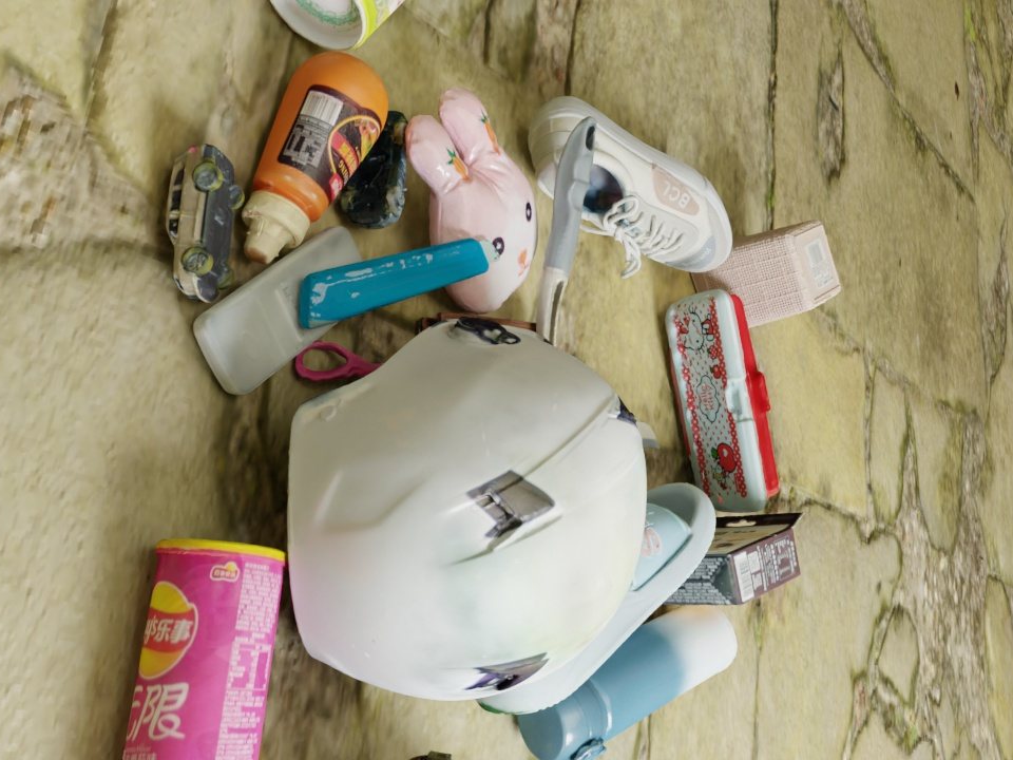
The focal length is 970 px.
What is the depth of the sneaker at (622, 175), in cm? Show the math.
Edge pixels: (546, 102), (706, 272)
Real size across the line of sight ~ 20.3 cm
Apparent size = sqrt((706 - 546)**2 + (272 - 102)**2) = 233 px
Distance from the camera = focal length * real size / apparent size = 970 * 20.3 / 233 = 84.5 cm
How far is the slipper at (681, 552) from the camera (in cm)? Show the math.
Edge pixels: (702, 491), (522, 713)
Real size across the line of sight ~ 21.1 cm
Apparent size = sqrt((702 - 522)**2 + (713 - 491)**2) = 286 px
Distance from the camera = focal length * real size / apparent size = 970 * 21.1 / 286 = 71.6 cm
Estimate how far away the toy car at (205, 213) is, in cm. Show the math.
Edge pixels: (213, 145), (191, 299)
Real size across the line of sight ~ 9.2 cm
Apparent size = sqrt((213 - 191)**2 + (299 - 145)**2) = 156 px
Distance from the camera = focal length * real size / apparent size = 970 * 9.2 / 156 = 57.2 cm
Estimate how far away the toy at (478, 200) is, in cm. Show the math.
Edge pixels: (445, 90), (501, 305)
Real size across the line of sight ~ 16.3 cm
Apparent size = sqrt((501 - 445)**2 + (305 - 90)**2) = 222 px
Distance from the camera = focal length * real size / apparent size = 970 * 16.3 / 222 = 71.2 cm
